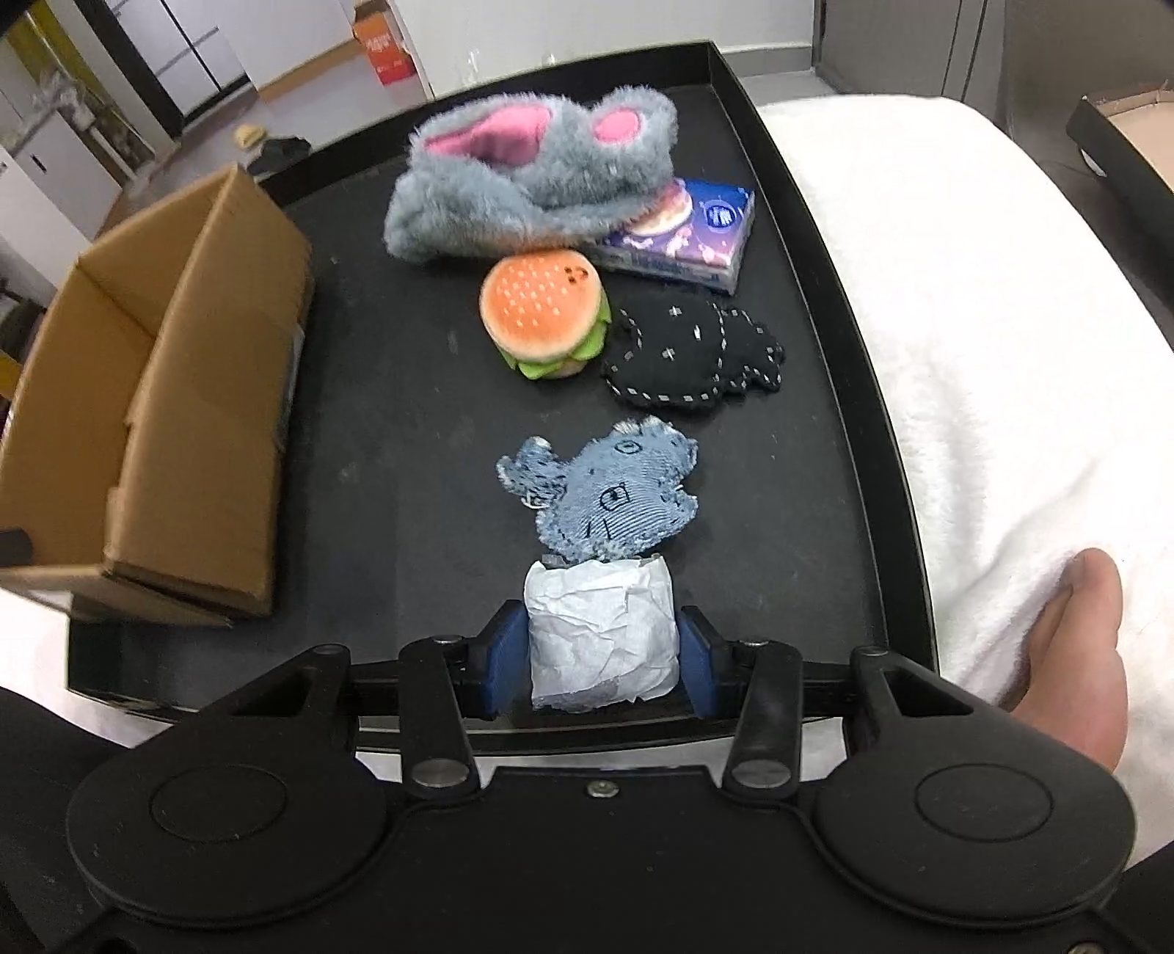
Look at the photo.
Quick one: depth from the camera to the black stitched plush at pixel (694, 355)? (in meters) 0.196 meters from the camera.
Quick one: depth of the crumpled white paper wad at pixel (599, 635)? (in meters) 0.124 meters from the camera.
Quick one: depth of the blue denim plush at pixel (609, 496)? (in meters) 0.175 meters from the camera.
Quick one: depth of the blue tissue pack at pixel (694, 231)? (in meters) 0.205 meters from the camera.
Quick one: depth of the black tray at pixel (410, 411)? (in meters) 0.226 meters from the camera.
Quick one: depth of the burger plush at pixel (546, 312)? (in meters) 0.194 meters from the camera.
